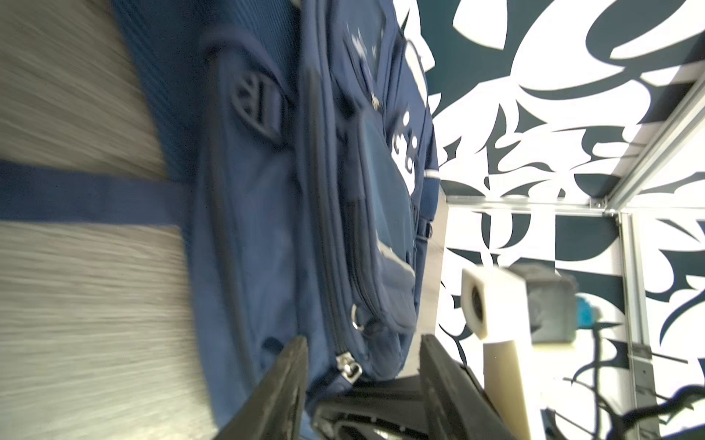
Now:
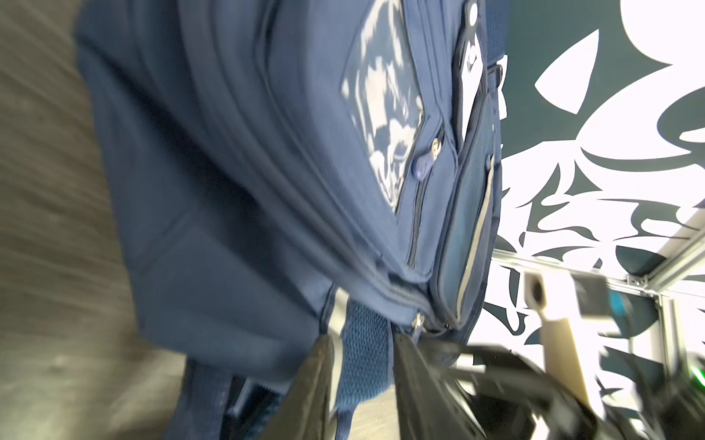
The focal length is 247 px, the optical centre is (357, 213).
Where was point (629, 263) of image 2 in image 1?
[589, 187]
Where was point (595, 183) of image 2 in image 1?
[539, 117]
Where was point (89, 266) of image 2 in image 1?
out of view
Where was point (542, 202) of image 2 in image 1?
[495, 145]
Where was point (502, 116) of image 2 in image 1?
[428, 64]
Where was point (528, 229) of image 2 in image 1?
[489, 172]
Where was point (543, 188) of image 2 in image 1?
[493, 131]
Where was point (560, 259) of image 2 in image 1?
[526, 194]
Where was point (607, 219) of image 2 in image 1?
[560, 150]
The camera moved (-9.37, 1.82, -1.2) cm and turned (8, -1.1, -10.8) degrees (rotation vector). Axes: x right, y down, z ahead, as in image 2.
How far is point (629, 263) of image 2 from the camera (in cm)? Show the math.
In image 1: (589, 187)
Lens distortion: small
With the camera's turn undone = (589, 187) rotated by (-8, 1.1, 10.8) degrees = (597, 267)
Disparity in x = 597 − 629 = -32 px
Pixels from centre = 597 − 357 = 240 px
Depth = (focal length × move right − pixels from centre × move ahead) / disparity = (247 × (-9.37) − 240 × (-1.2)) / (-32) = (-2314.39 − (-288)) / (-32) = -2026.39 / (-32) = 63.3 cm
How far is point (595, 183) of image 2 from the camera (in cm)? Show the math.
In image 1: (539, 117)
Lens distortion: small
With the camera's turn undone = (539, 117) rotated by (-8, 1.1, 10.8) degrees = (551, 188)
Disparity in x = 551 − 595 = -44 px
Pixels from centre = 551 − 357 = 194 px
Depth = (focal length × move right − pixels from centre × move ahead) / disparity = (247 × (-9.37) − 194 × (-1.2)) / (-44) = (-2314.39 − (-232.8)) / (-44) = -2081.59 / (-44) = 47.3 cm
